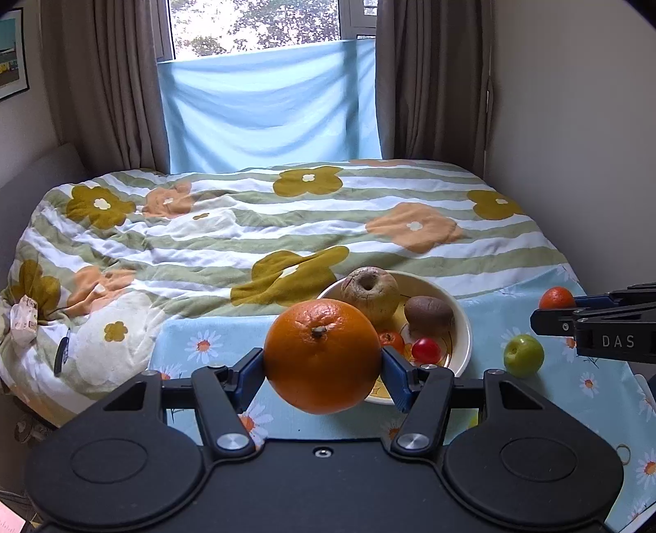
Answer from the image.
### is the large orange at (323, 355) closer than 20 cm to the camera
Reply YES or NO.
YES

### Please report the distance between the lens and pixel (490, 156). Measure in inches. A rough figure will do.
Around 49 in

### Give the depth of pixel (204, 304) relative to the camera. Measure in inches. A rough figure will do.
Around 27 in

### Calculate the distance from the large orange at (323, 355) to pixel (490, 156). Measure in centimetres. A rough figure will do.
Around 153 cm

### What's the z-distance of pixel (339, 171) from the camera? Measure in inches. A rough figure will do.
Around 45 in

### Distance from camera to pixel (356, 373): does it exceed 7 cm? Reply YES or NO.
YES

